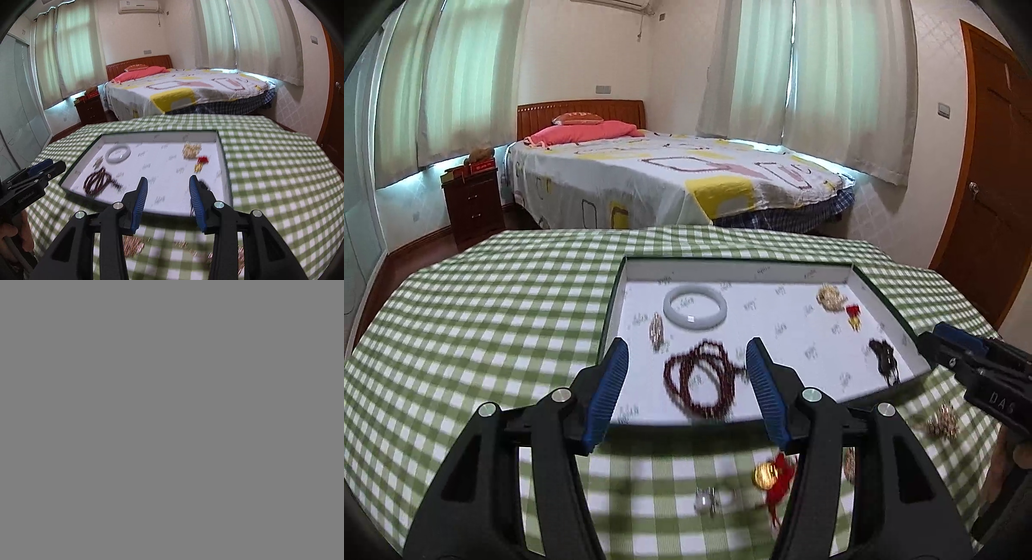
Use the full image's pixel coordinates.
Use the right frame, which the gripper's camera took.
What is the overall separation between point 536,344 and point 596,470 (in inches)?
5.49

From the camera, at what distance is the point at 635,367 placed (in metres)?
0.218

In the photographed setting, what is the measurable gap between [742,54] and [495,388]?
2.229 meters

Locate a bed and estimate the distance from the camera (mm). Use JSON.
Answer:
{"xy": [671, 181], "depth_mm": 531}

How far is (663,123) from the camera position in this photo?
2.387 m

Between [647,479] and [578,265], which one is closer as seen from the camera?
[647,479]

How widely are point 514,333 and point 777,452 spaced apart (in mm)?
270

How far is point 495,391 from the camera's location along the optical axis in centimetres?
17.1

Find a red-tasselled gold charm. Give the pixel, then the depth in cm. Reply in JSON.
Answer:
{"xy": [854, 315], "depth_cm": 28.7}

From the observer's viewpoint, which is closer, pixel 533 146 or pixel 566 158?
pixel 566 158

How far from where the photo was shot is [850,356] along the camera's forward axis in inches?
9.37

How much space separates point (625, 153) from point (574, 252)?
2.252ft

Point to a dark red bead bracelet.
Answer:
(701, 384)

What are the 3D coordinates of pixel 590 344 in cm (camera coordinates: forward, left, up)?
(23.7, 9.3, -6.4)

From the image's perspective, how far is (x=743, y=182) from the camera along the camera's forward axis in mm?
611

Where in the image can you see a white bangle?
(694, 307)

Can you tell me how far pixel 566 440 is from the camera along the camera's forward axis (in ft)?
0.191

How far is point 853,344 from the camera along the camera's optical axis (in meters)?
0.254

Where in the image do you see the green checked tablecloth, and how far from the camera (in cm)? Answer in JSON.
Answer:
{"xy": [474, 323], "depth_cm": 23.1}

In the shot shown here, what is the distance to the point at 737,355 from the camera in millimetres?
240

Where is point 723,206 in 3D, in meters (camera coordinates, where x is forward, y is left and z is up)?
(0.579, -0.078, 0.160)

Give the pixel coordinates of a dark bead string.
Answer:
[883,360]

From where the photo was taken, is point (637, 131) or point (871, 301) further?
point (637, 131)
